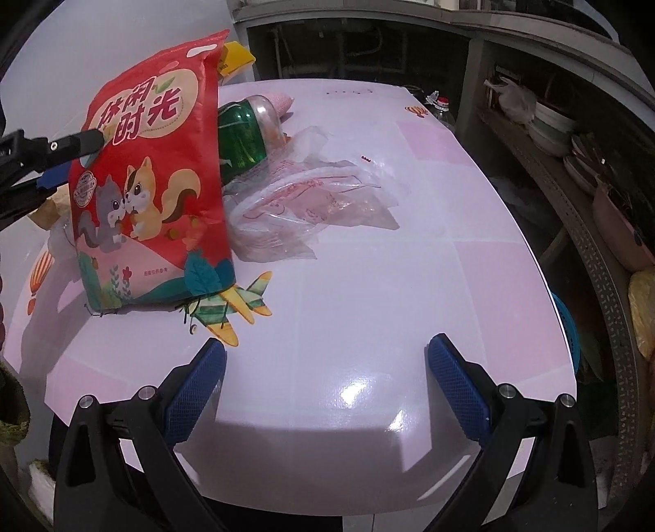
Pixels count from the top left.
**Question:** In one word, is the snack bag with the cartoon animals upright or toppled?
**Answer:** Upright

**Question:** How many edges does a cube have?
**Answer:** A cube has twelve edges.

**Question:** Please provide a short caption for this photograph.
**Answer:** Robot grippers around a cluttered round table

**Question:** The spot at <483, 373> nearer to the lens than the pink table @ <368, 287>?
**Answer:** Yep.

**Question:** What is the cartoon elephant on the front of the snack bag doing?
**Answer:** There is no elephant; squirrels are shown.

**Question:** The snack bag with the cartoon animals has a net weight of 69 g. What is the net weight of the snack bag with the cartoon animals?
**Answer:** 69 g

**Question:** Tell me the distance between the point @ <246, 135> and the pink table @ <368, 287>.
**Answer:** 13.0 cm.

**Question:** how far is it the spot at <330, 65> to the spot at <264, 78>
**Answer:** 40.1 cm.

